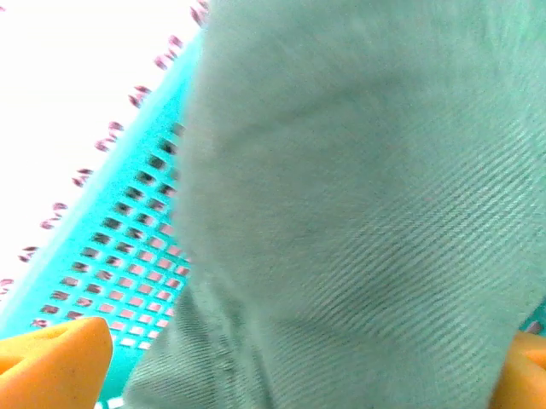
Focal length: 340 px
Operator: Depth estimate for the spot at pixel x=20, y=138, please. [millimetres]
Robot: 174 millimetres
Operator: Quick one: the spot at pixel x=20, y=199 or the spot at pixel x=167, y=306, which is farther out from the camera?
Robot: The spot at pixel x=167, y=306
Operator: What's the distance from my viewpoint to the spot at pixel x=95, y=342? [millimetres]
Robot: 86 millimetres
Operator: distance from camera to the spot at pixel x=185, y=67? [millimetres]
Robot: 180 millimetres
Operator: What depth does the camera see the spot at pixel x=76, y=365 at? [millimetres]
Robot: 78 millimetres
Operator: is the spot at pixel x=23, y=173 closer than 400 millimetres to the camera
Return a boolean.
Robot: True
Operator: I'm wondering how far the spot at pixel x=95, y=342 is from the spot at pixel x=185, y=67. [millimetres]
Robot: 145 millimetres
